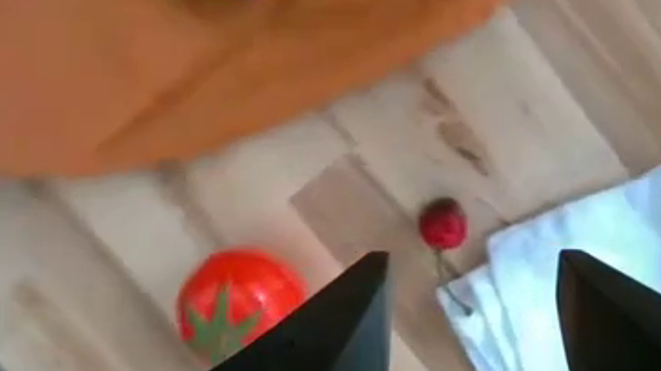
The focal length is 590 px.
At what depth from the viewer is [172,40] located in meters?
0.26

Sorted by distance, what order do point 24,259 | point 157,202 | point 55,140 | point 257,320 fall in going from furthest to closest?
point 24,259
point 157,202
point 55,140
point 257,320

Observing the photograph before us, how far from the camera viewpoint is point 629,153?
24.3 centimetres

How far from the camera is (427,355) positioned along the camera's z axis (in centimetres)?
28.5

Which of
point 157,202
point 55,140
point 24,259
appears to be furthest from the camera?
point 24,259

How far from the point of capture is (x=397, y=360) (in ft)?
0.95

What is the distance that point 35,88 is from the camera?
265 mm

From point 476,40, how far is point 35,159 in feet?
0.64

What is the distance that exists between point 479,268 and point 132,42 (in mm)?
177

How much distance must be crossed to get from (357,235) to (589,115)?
0.12 meters

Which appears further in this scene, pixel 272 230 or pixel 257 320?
pixel 272 230

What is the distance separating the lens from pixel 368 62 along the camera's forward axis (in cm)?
25.5

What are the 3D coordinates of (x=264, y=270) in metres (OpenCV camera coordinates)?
(-0.026, 0.035, 0.257)

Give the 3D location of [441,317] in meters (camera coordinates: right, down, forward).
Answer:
(0.054, 0.063, 0.279)

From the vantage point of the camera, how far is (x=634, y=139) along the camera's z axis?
241 millimetres

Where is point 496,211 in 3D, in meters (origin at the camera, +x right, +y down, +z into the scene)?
(0.076, 0.012, 0.262)

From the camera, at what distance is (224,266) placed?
0.26m

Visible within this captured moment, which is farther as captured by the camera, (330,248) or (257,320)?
(330,248)

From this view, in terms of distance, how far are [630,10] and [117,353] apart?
0.972 feet

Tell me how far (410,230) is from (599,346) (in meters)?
0.19

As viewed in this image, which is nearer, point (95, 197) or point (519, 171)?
point (519, 171)

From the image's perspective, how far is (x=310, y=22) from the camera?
0.835 feet

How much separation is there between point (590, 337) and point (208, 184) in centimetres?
22.8
